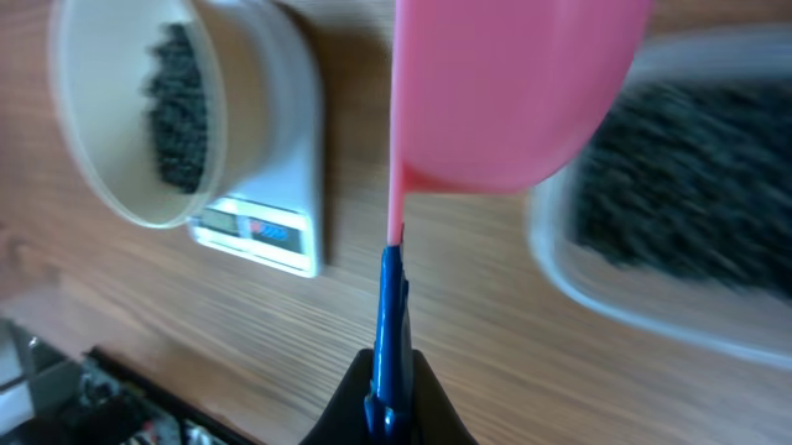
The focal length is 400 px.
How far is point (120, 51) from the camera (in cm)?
29.9
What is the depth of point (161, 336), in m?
0.52
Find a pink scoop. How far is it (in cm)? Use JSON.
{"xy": [512, 66], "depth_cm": 8.6}
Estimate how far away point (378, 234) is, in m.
0.32
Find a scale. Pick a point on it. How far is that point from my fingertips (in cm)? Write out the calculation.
Where the fingertips would meet: pixel (391, 368), depth ≈ 9.5 cm
Scale: pixel (260, 224), depth ≈ 34.7 cm
Forward = object depth - fingertip depth = 34.7 - 9.5 = 25.2 cm
Right of the fingertips ≈ -11.3 cm
Down from the fingertips ≈ -3.3 cm
Distance = √(forward² + right² + down²) = √(25.2² + (-11.3)² + (-3.3)²) = 27.8 cm
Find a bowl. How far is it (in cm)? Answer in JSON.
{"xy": [105, 32], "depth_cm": 28.4}
